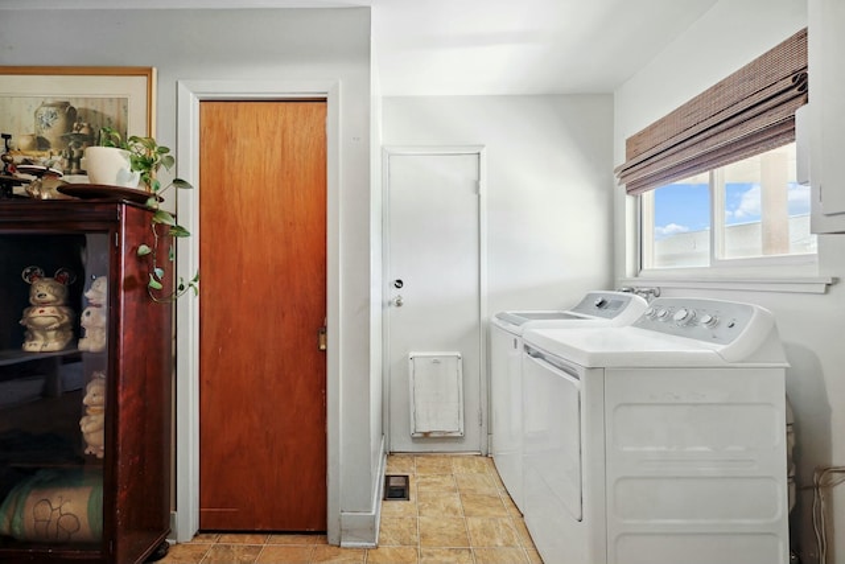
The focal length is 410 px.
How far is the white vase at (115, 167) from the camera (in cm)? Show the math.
Edges: (84, 169), (140, 175)
Physical size ≈ 21.8 cm
Size in pixels = √((140 − 84)² + (175 − 169)²) = 56 px
Depth = focal length × physical size / size in pixels = 410 × 21.8 / 56 = 159.6 cm
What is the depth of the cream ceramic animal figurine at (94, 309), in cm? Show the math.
Edges: (98, 276), (91, 352)
Physical size ≈ 29.1 cm
Size in pixels = √((98 − 91)² + (352 − 276)²) = 76 px
Depth = focal length × physical size / size in pixels = 410 × 29.1 / 76 = 157.0 cm
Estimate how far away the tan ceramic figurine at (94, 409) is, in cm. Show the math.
Edges: (94, 372), (92, 455)
Physical size ≈ 31.5 cm
Size in pixels = √((94 − 92)² + (455 − 372)²) = 83 px
Depth = focal length × physical size / size in pixels = 410 × 31.5 / 83 = 155.6 cm
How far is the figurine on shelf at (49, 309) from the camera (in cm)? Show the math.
Edges: (37, 266), (36, 352)
Physical size ≈ 33.3 cm
Size in pixels = √((37 − 36)² + (352 − 266)²) = 86 px
Depth = focal length × physical size / size in pixels = 410 × 33.3 / 86 = 158.8 cm
